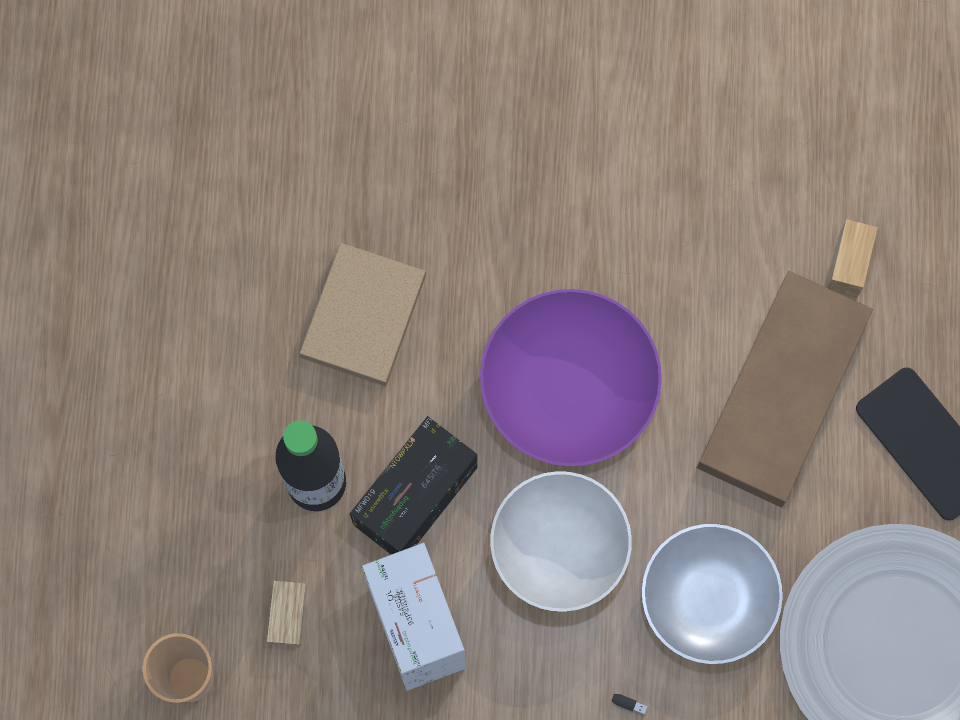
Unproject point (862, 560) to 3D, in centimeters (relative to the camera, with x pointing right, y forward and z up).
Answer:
(38.0, 234.8, -19.9)

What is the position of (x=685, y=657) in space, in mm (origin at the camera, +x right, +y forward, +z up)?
(200, 2307, -290)

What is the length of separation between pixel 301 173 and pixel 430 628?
0.54 meters

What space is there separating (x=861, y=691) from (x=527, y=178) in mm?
621

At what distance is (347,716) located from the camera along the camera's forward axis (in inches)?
91.44

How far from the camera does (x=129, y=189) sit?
8.025 feet

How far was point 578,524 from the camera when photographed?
236.2cm

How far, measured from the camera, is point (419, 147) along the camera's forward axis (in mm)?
2457

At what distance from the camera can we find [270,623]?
7.626 ft

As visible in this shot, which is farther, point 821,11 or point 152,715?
point 821,11

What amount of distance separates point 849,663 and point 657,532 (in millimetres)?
228

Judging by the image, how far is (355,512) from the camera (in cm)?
229.5

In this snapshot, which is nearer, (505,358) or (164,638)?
(164,638)

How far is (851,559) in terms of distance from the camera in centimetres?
234.7

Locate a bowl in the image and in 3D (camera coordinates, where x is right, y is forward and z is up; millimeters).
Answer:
(712, 593), at (231, 2347, -232)

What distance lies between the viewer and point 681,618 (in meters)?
2.34

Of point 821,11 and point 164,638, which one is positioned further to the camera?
point 821,11

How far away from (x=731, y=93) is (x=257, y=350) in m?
0.56
